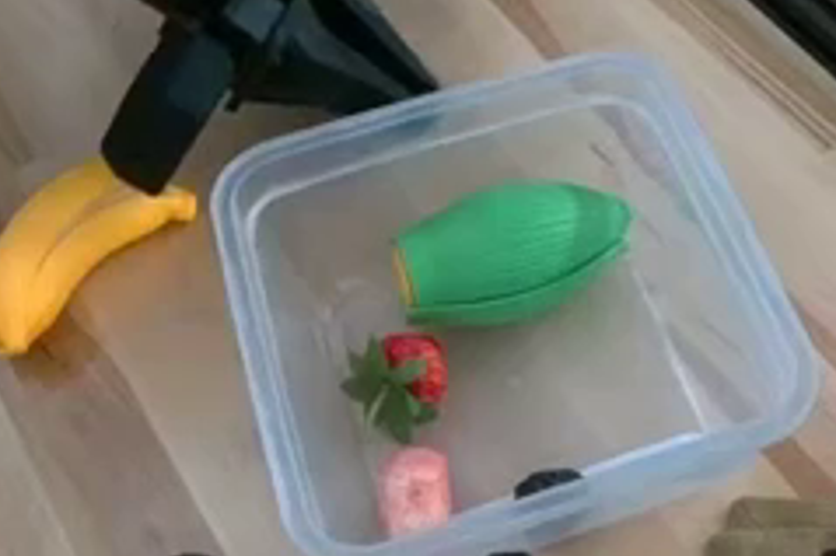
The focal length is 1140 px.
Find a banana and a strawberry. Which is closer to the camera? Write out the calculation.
Banana: at (89, 211), depth: about 44.4 cm
Strawberry: at (400, 379), depth: about 39.5 cm
Compare the depths: 39.5 < 44.4
Answer: strawberry
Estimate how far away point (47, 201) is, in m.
0.44
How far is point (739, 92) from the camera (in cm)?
49.2
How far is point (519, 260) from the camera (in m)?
0.41
